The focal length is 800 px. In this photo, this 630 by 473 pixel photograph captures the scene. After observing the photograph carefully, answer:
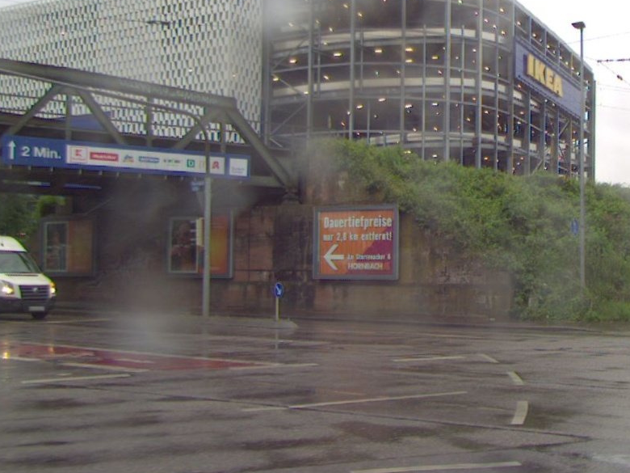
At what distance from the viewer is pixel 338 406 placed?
103 feet

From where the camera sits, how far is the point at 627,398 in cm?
919

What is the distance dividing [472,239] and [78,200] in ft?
70.4

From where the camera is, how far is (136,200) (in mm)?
41106

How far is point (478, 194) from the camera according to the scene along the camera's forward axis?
33.3 m

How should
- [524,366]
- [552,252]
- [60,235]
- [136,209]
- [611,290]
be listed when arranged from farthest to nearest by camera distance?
[60,235] → [136,209] → [552,252] → [611,290] → [524,366]

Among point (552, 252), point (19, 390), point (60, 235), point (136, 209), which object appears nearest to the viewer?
point (19, 390)

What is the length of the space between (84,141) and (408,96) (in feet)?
165

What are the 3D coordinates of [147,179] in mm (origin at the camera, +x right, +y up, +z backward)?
(-7316, 2434, -37185)

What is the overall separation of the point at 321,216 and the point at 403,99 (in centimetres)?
4785

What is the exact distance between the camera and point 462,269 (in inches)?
1145

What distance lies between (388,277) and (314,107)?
52.0 meters

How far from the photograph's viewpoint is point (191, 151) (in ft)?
108

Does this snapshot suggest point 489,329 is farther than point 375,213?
No

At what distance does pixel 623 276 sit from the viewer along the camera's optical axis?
28030mm

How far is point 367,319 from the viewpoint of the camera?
31339 millimetres

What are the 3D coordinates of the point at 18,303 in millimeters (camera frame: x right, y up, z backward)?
(-8806, -1964, -25719)

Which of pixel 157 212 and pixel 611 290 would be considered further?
pixel 157 212

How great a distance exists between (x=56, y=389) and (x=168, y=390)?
1417mm

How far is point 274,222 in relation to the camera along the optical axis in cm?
3417

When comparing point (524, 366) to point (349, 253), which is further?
point (349, 253)

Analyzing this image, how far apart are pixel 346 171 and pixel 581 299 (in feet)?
34.9

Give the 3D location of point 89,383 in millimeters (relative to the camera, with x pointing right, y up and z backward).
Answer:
(-2911, -1857, -10976)
